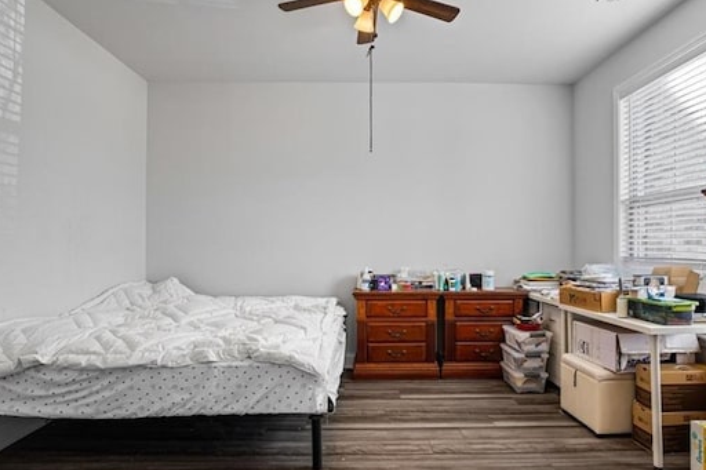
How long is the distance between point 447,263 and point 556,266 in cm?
104

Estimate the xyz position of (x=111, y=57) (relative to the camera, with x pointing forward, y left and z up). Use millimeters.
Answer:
(3966, 1931, 1420)

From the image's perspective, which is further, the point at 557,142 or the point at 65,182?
the point at 557,142

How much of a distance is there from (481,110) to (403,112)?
750mm

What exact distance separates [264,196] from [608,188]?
119 inches

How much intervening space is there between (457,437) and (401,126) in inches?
113

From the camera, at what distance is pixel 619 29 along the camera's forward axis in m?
3.40

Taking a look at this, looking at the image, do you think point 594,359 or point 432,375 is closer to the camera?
point 594,359

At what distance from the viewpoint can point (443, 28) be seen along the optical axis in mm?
3446

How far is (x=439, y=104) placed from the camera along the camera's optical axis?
4608 mm

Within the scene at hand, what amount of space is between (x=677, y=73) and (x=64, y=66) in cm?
409

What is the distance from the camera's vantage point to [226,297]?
434 cm

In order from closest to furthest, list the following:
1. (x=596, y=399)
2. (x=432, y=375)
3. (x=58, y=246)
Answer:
(x=596, y=399)
(x=58, y=246)
(x=432, y=375)

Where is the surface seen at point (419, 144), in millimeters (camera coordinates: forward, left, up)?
(4600, -639, 861)

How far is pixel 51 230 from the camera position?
323 cm

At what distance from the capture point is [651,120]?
3.43m

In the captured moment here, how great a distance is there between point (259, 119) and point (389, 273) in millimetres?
1898

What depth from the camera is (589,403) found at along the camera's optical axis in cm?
280

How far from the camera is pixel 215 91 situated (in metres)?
4.63

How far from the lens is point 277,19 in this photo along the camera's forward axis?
3.36 meters

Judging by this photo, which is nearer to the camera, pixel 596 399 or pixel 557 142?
pixel 596 399

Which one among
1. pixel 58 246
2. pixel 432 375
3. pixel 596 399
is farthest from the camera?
pixel 432 375

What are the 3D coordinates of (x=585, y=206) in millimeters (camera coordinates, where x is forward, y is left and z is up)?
(4327, -2106, 260)
